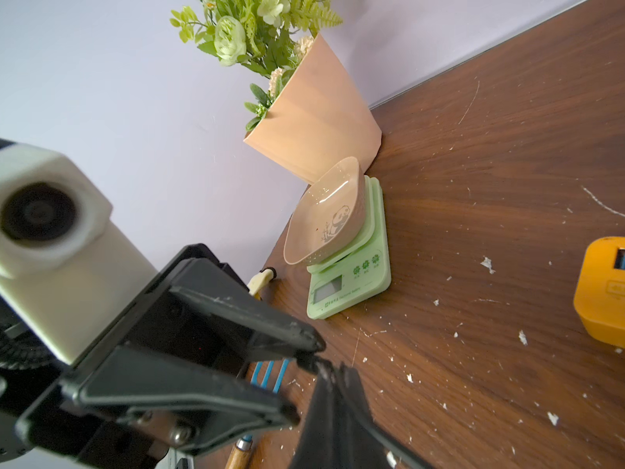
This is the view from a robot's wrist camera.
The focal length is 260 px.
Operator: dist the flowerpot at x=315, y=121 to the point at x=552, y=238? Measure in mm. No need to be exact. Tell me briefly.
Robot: Approximately 312mm.
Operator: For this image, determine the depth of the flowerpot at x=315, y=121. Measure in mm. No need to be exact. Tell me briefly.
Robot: 390mm, roughly.
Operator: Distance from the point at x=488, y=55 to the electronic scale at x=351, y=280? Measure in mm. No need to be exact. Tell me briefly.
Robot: Looks like 340mm.
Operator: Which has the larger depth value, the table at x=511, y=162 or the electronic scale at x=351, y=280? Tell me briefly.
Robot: The electronic scale lies farther out.
